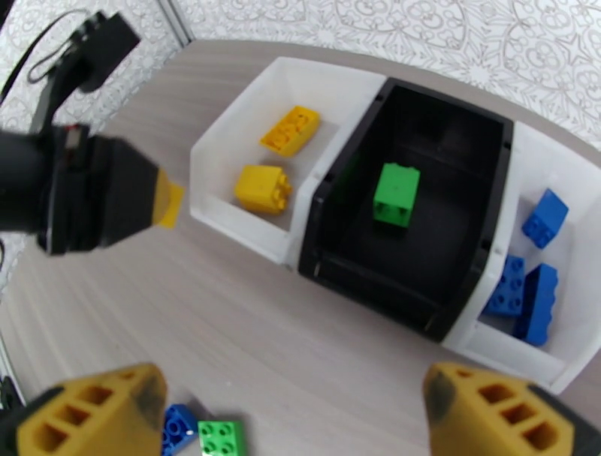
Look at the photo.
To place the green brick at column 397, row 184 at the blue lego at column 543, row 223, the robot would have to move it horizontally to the right in the image.
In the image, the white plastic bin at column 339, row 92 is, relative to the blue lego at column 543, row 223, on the left.
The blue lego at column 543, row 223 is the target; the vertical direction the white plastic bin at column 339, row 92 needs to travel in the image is down.
